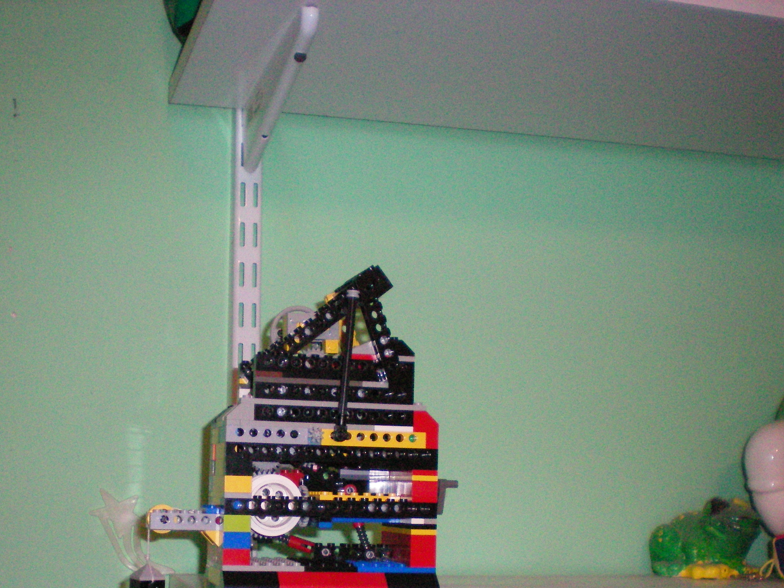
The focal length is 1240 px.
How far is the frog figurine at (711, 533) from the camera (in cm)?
101.6
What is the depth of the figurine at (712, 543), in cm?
101.6
